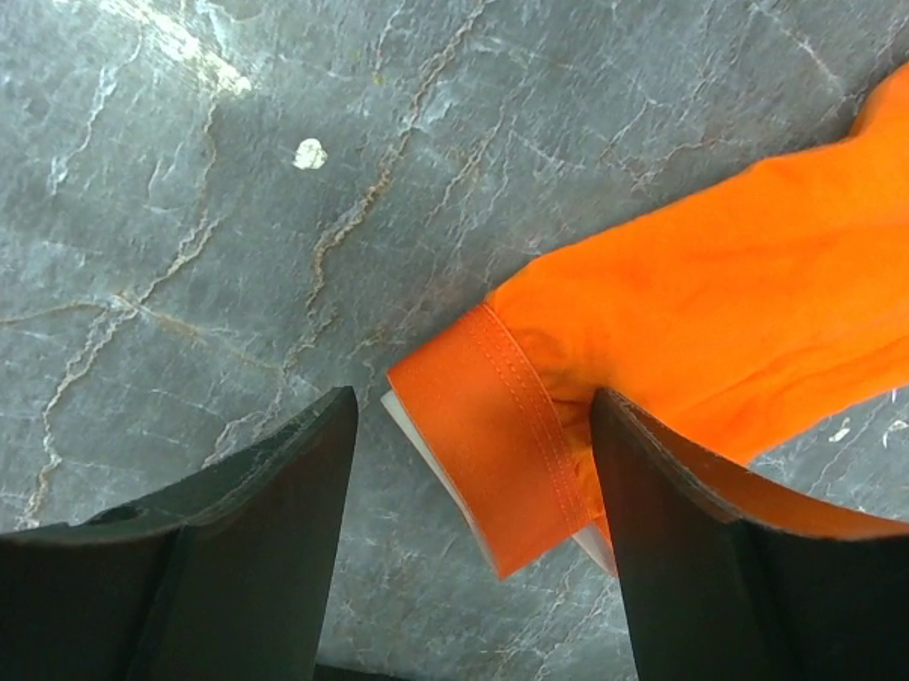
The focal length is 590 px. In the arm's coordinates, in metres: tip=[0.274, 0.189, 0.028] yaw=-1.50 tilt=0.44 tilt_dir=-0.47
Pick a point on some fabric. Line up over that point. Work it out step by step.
Fabric: at (792, 293)
Spot straight below the gripper: (472, 403)
Gap right in the picture ≈ 0.080 m
Gap up in the picture ≈ 0.026 m
Picture right, in the arm's axes = (cos(yaw), sin(yaw)) = (cos(-1.50), sin(-1.50)) = (0.071, -0.997)
Picture up, in the arm's axes = (-sin(yaw), cos(yaw)) = (0.997, 0.071)
Move = gap right · picture right + gap up · picture up = 0.080 · (0.071, -0.997) + 0.026 · (0.997, 0.071) = (0.032, -0.078) m
New position = tip + move = (0.274, 0.189) + (0.032, -0.078) = (0.306, 0.111) m
Length of the move = √(0.032² + (-0.078)²) = 0.084 m
Lined up to begin with (within 0.02 m)? 0.084 ≥ 0.02, so no
